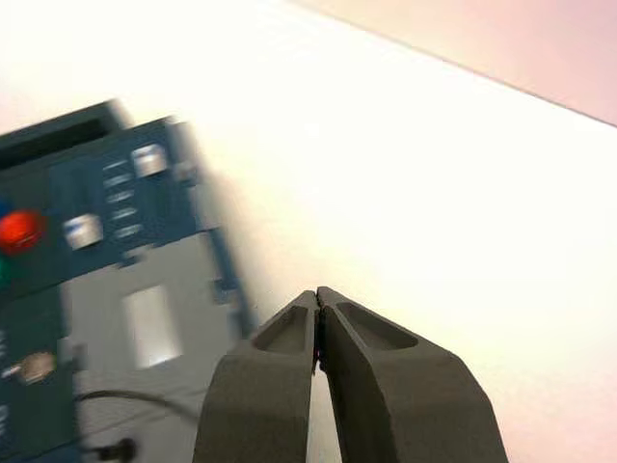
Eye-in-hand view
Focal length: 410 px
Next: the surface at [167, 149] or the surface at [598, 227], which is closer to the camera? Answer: The surface at [167, 149].
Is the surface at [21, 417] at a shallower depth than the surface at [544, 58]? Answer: Yes.
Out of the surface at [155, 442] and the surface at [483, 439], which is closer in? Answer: The surface at [483, 439].
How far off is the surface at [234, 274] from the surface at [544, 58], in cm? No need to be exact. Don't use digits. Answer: Thirty-six centimetres.
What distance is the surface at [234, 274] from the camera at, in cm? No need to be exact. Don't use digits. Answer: Twenty-six centimetres.
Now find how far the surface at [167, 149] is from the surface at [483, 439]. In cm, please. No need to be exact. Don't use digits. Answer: Twenty-nine centimetres.
